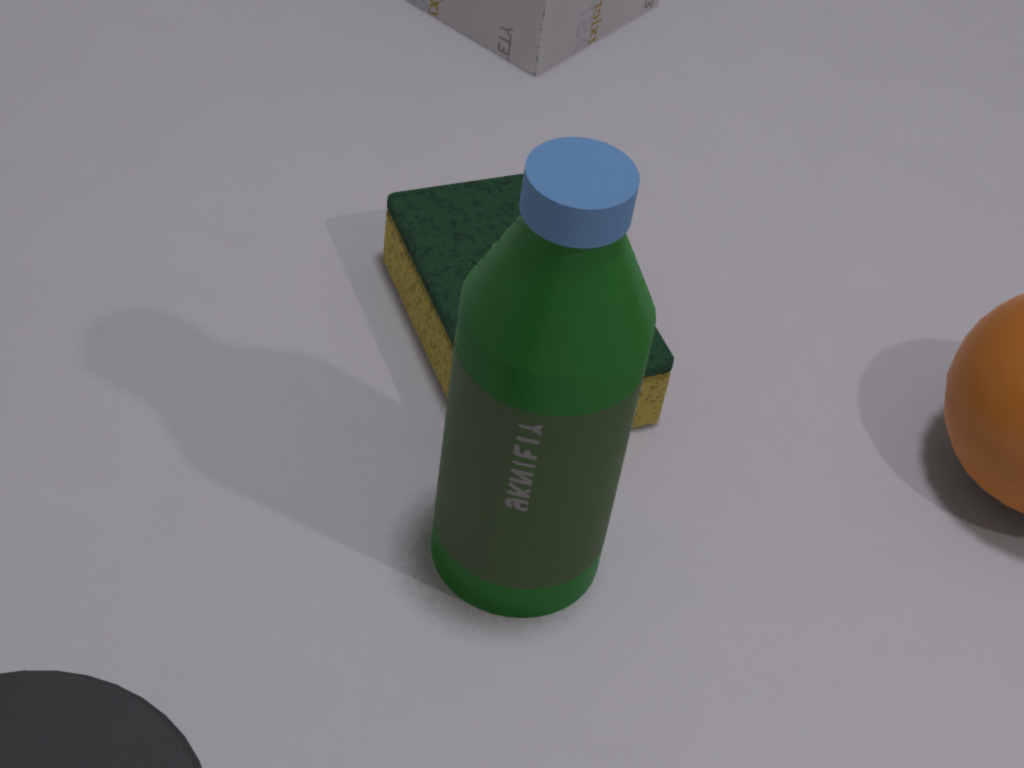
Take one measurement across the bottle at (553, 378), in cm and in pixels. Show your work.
True span ≈ 5.3 cm
Endpoints: (453, 355), (638, 398)
Span in pixels = sqrt((638 - 453)^2 + (398 - 355)^2) = 190 px
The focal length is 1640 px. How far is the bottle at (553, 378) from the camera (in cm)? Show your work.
Distance = focal length * true span / span in pixels = 1640 * 5.3 / 190 = 45.7 cm
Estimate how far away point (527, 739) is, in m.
0.484
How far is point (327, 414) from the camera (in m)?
0.566
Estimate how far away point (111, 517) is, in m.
0.524
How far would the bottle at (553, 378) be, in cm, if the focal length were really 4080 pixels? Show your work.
Distance = focal length * true span / span in pixels = 4080 * 5.3 / 190 = 113.8 cm
